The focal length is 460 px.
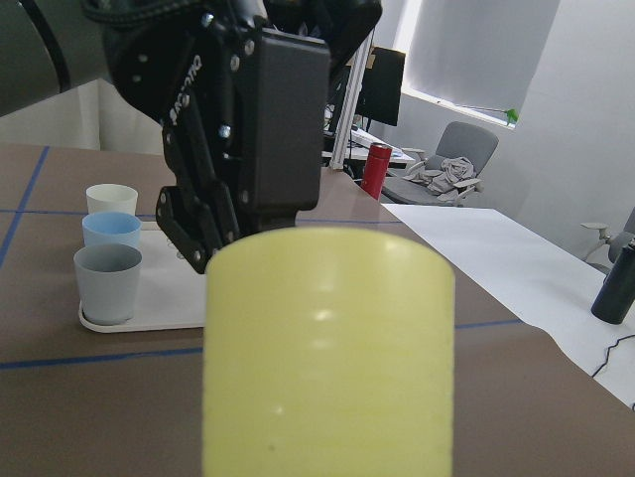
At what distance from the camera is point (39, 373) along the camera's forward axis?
487 mm

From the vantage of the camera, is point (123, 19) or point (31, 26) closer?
point (123, 19)

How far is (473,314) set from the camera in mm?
785

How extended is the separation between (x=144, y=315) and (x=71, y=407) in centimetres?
16.7

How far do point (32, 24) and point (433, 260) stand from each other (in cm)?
25.5

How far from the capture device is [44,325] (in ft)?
1.818

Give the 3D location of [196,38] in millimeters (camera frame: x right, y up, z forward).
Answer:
(-60, 98, 226)

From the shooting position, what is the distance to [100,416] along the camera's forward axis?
1.487 feet

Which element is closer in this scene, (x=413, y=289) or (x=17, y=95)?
(x=413, y=289)

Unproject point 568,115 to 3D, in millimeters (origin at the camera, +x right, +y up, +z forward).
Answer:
(1539, 748, 2828)

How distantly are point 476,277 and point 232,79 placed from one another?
3.509 ft

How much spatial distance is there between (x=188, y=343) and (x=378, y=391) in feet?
1.619

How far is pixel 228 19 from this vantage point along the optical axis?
0.707 feet

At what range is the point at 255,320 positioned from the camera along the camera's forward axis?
0.429ft

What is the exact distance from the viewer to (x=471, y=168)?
9.499ft

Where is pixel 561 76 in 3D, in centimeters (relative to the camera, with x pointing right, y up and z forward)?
(152.5, 101.2, 288.0)

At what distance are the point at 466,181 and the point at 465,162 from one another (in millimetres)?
190

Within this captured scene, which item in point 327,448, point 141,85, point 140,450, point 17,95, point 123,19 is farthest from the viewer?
point 140,450

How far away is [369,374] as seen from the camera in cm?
12.5

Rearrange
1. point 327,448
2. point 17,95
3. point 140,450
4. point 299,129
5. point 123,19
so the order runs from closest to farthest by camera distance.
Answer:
point 327,448 < point 299,129 < point 123,19 < point 17,95 < point 140,450

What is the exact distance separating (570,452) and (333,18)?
54.2 centimetres

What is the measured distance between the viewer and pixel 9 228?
2.436 feet
